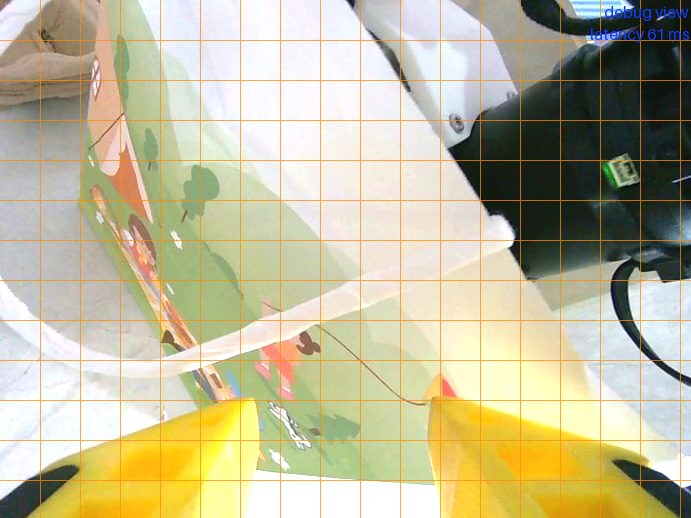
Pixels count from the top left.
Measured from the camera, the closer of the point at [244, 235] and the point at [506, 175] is the point at [506, 175].
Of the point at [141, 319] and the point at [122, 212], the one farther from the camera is the point at [141, 319].
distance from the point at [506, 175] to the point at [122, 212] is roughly 18.8 cm
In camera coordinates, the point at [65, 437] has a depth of 23.9 cm.
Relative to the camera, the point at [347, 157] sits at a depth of 9.5 cm.
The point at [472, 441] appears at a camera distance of 6.9 cm.
